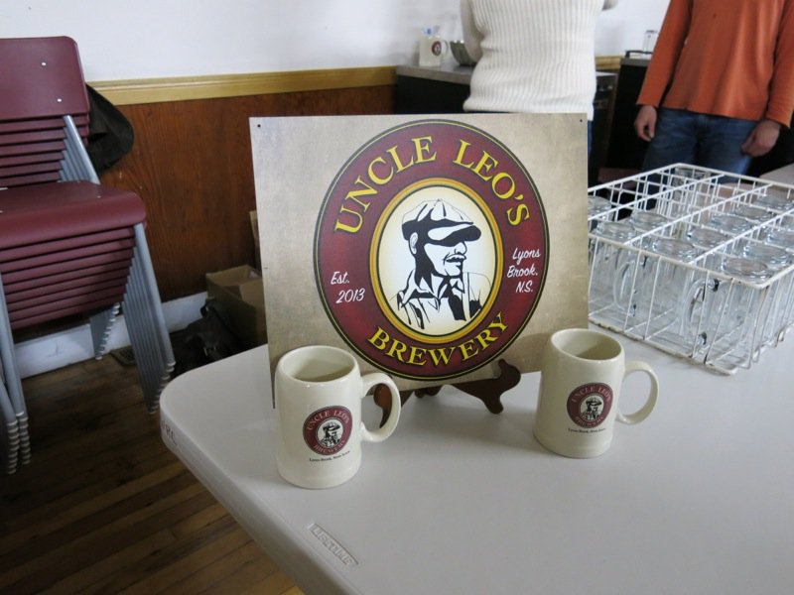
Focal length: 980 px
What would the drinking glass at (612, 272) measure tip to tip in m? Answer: I make the drinking glass at (612, 272) about 0.14 metres.
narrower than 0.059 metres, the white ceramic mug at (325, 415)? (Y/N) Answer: N.
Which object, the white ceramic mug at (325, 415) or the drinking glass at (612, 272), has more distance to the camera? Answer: The drinking glass is deeper.
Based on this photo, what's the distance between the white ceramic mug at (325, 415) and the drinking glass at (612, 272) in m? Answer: That's roughly 0.49 metres.
